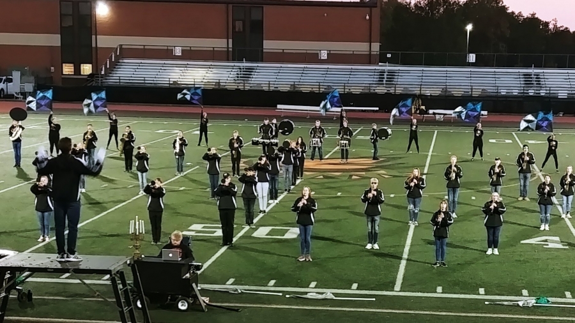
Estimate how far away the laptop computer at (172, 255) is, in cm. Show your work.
Endpoints: (161, 254), (180, 254)
True span: about 27.9 cm
Apparent span = 180 - 161 = 19 px
Focal length: about 740 px
Depth = focal length * true span / apparent span = 740 * 27.9 / 19 = 1086.6 cm
